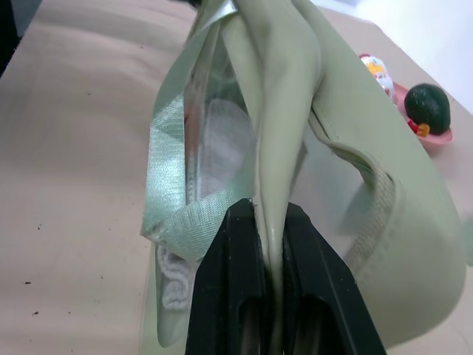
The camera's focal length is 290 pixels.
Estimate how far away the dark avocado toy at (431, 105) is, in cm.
41.0
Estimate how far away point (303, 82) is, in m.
0.098
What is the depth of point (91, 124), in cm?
26.9
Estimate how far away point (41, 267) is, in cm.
17.9
